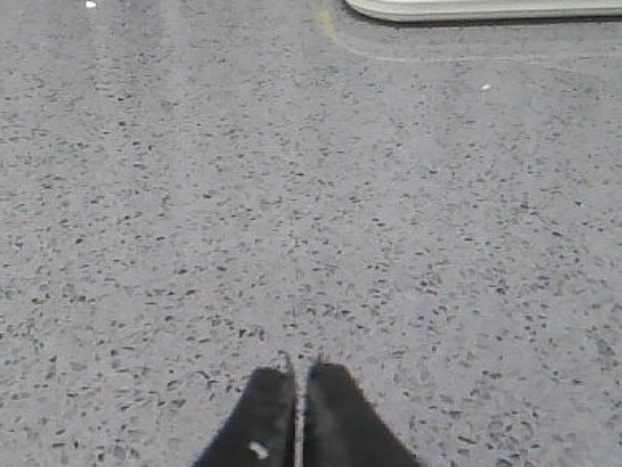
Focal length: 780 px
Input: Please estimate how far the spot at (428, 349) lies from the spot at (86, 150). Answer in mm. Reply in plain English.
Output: Roughly 149 mm in a straight line.
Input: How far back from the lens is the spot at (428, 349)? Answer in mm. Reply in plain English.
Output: It's 194 mm away.
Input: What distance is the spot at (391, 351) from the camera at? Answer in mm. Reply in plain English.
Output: That's 193 mm.
